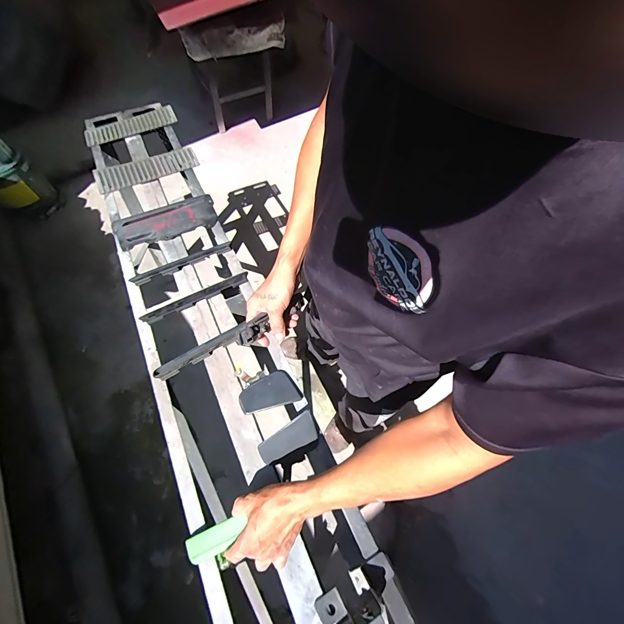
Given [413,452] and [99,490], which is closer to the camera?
[413,452]

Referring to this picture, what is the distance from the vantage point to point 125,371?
1.483 meters

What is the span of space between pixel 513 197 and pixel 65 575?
1.683 metres

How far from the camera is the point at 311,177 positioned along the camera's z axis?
0.477 meters

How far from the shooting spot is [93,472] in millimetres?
1326

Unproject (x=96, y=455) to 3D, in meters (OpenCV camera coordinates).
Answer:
(-0.944, 0.631, 1.356)

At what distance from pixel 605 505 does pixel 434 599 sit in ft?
2.500

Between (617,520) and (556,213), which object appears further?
(617,520)

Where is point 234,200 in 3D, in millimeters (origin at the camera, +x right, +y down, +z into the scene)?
(-493, -708, 1959)

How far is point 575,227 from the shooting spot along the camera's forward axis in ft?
0.535

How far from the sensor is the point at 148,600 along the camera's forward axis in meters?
1.124

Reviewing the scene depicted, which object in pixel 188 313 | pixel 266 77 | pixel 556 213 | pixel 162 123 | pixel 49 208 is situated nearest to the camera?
pixel 556 213

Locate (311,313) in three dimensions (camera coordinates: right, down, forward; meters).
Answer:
(-0.001, 0.005, 0.850)

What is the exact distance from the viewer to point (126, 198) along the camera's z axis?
47.94 inches

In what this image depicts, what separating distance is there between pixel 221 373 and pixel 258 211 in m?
1.488

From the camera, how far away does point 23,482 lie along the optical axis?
49.11 inches

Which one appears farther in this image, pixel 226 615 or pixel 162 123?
pixel 162 123

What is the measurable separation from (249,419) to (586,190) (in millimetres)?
571

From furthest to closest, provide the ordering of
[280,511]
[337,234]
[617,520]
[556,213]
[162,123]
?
1. [617,520]
2. [162,123]
3. [280,511]
4. [337,234]
5. [556,213]

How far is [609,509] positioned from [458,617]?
2.346 feet

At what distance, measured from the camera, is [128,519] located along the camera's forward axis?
1.214 meters

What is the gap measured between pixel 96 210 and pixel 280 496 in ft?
7.323

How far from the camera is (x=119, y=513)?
48.70 inches
